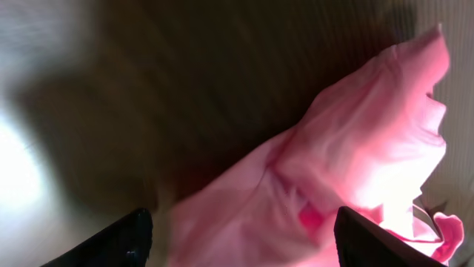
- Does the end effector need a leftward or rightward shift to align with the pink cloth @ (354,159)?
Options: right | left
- right
